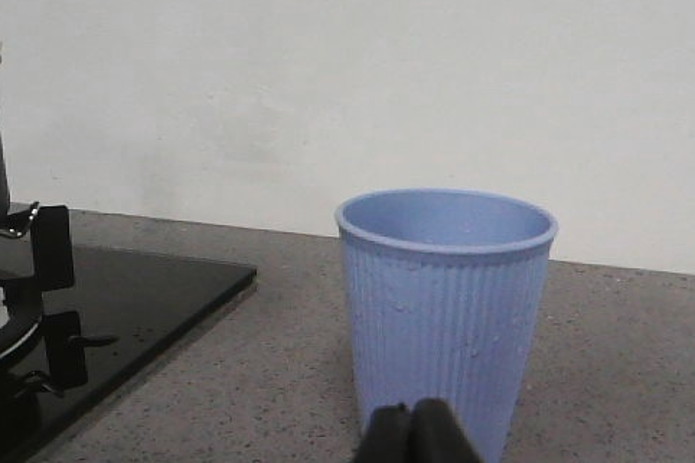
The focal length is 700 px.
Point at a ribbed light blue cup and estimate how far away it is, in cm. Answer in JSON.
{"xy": [446, 264], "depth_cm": 22.7}
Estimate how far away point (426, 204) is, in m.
0.30
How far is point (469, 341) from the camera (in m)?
0.24
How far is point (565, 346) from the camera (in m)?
0.41
